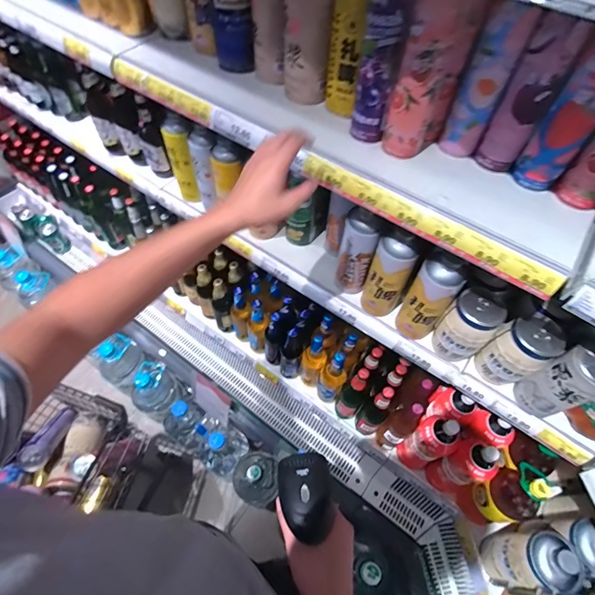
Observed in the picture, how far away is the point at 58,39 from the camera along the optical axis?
88.1 centimetres

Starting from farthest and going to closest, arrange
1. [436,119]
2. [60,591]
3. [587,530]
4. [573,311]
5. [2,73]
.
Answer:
[2,73], [587,530], [436,119], [573,311], [60,591]

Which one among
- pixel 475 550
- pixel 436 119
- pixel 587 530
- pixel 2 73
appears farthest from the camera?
pixel 2 73

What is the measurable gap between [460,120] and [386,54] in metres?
0.161

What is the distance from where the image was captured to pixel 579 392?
24.45 inches

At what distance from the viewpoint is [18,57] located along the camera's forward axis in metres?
1.191

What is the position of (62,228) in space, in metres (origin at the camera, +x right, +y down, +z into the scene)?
(-1.040, -0.305, 1.608)

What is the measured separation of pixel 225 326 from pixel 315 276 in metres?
0.505

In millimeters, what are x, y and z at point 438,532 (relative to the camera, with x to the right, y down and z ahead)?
(438, 732, 1129)

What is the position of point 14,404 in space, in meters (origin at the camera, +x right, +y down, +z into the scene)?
(-0.240, 0.090, 0.308)

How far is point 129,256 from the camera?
1.386 ft

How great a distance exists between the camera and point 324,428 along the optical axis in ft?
3.915

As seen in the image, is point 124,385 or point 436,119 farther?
point 124,385

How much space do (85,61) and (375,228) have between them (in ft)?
2.617

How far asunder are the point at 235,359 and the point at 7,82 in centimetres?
130.0

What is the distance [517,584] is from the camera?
2.880 ft

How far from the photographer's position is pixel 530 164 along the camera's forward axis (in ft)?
1.822

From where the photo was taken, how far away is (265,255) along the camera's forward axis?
38.79 inches

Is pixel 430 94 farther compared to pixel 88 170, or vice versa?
pixel 88 170

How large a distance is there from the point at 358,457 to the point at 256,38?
3.752 feet

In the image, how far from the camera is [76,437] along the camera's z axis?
942 mm

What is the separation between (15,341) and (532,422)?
88.1 centimetres

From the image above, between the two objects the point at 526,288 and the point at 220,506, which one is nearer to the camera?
the point at 526,288
